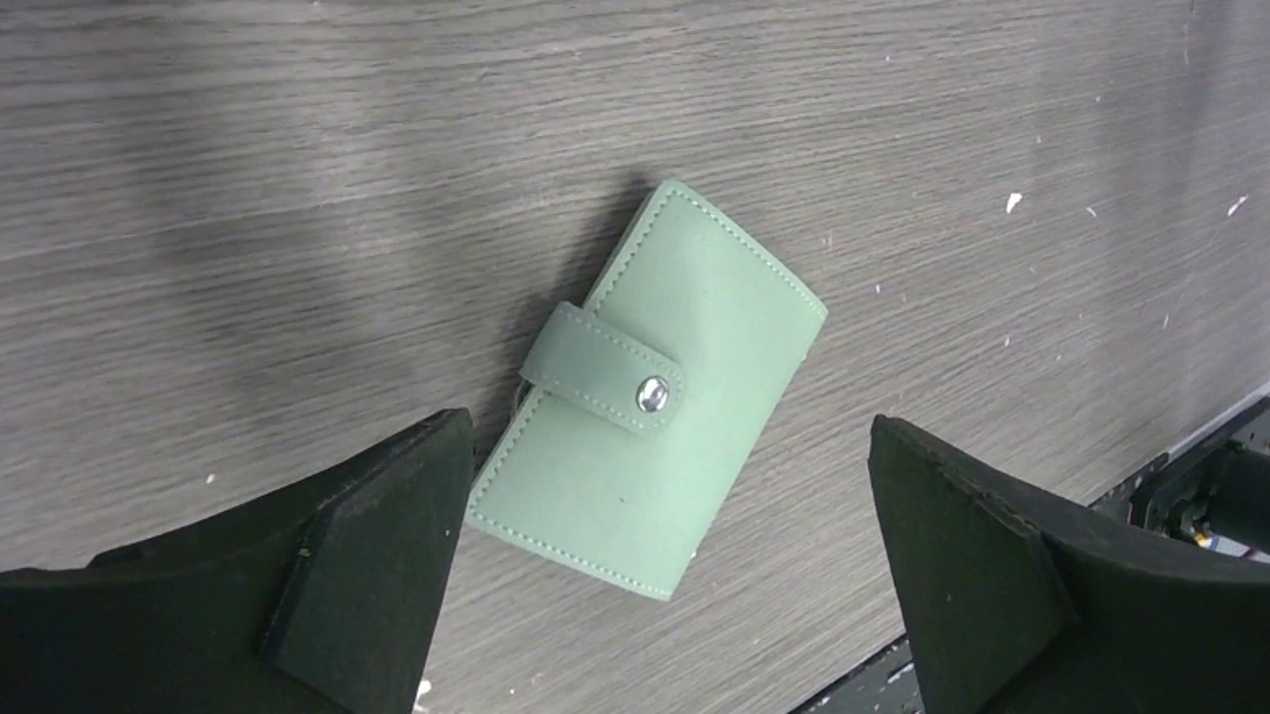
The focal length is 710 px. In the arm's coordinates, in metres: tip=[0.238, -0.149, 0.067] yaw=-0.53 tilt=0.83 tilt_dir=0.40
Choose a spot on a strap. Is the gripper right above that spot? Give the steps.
Strap: pixel (591, 365)
Spot straight below the gripper: (586, 381)
Gap right in the image ~ 0.002 m
Gap up in the image ~ 0.003 m
Image right, in the arm's axes = (cos(yaw), sin(yaw)) = (cos(-0.53), sin(-0.53)) = (0.863, -0.506)
Image up, in the arm's axes = (-sin(yaw), cos(yaw)) = (0.506, 0.863)
Move = gap right * image right + gap up * image up = 0.002 * (0.863, -0.506) + 0.003 * (0.506, 0.863) = (0.003, 0.002) m
New position = tip + move = (0.238, -0.149) + (0.003, 0.002) = (0.241, -0.147) m
Distance to move = sqrt(0.003**2 + 0.002**2) = 0.004 m
Lined up (within 0.02 m)? 0.004 < 0.02, so yes
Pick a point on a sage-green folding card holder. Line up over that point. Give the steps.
Sage-green folding card holder: pixel (658, 368)
Spot straight below the gripper: (586, 381)
Gap right in the image ~ 0.021 m
Gap up in the image ~ 0.000 m
Image right, in the arm's axes = (cos(yaw), sin(yaw)) = (cos(-0.53), sin(-0.53)) = (0.863, -0.506)
Image up, in the arm's axes = (-sin(yaw), cos(yaw)) = (0.506, 0.863)
Move = gap right * image right + gap up * image up = 0.021 * (0.863, -0.506) + 0.000 * (0.506, 0.863) = (0.018, -0.011) m
New position = tip + move = (0.238, -0.149) + (0.018, -0.011) = (0.256, -0.160) m
Distance to move = sqrt(0.018**2 + (-0.011)**2) = 0.021 m
Lined up already (within 0.02 m)? 0.021 >= 0.02, so no
